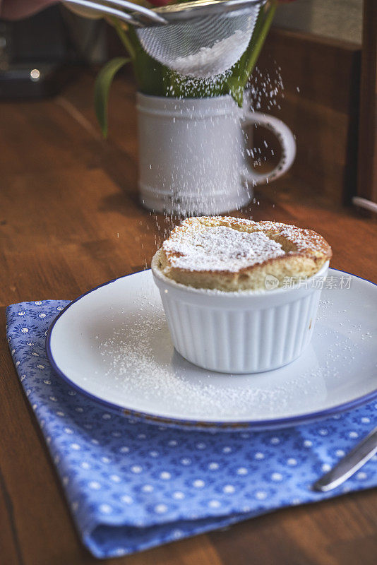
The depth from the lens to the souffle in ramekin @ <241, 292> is 49 centimeters.
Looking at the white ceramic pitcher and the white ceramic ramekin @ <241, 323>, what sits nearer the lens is the white ceramic ramekin.
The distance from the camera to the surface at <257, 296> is 49 centimeters.
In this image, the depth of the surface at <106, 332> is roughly 55 centimeters.
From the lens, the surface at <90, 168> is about 97 centimeters away.
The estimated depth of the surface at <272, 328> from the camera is 50 centimeters.
